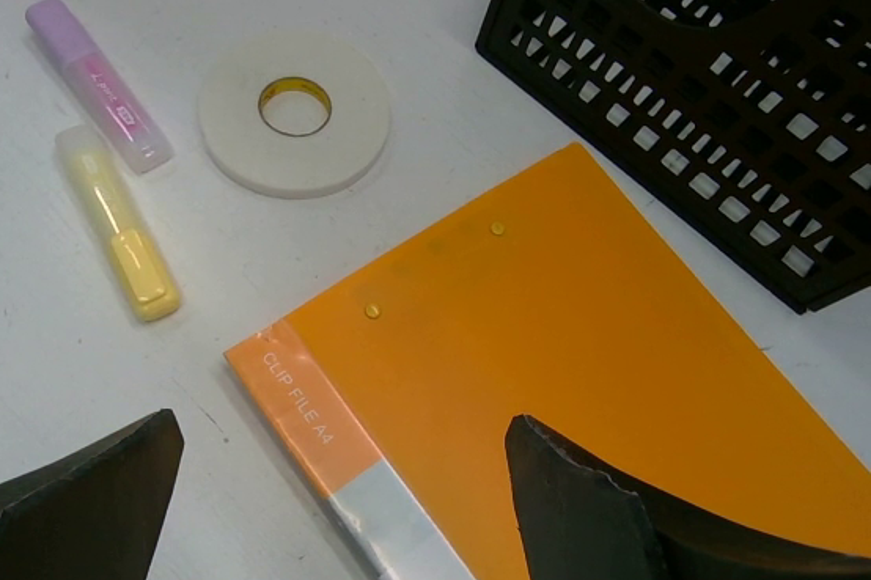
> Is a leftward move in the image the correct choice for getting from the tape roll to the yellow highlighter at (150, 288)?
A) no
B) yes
B)
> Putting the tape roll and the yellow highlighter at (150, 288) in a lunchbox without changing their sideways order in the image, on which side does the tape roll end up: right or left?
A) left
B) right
B)
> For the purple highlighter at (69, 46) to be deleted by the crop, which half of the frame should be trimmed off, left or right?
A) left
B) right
A)
